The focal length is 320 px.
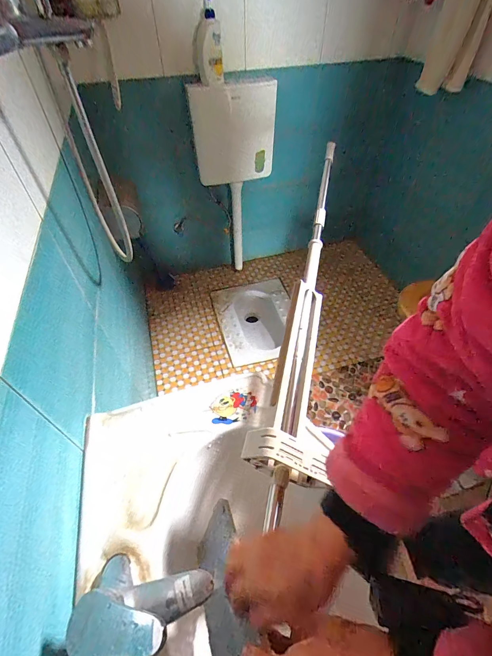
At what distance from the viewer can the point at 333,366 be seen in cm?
147.8

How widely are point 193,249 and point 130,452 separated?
1.66 m

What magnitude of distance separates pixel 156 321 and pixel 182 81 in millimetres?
1050

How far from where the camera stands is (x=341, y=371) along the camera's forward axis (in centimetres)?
145.8

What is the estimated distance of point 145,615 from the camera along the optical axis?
0.28m

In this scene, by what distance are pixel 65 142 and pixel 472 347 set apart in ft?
2.92

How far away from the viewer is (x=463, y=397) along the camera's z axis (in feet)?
0.84

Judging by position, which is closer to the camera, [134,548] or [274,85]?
[134,548]

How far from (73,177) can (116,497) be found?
0.74 meters

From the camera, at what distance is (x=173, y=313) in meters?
1.74

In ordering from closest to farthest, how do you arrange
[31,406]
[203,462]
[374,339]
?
[31,406], [203,462], [374,339]

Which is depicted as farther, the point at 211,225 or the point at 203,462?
the point at 211,225

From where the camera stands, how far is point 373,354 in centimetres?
152.6

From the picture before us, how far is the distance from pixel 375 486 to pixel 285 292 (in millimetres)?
1601

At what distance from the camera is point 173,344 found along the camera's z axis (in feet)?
5.21

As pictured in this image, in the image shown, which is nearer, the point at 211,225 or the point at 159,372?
the point at 159,372

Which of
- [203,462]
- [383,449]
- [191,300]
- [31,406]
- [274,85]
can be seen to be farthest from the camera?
[191,300]

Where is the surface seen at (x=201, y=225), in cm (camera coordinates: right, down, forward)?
(-26.3, -59.6, 184.5)

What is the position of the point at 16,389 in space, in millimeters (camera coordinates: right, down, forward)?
(-263, 71, 362)

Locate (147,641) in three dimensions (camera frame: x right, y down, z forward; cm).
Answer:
(-8.0, 25.6, 25.8)

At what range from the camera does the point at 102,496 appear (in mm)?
452

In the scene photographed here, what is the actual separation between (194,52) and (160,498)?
1.53 meters

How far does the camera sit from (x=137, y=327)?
5.029 ft
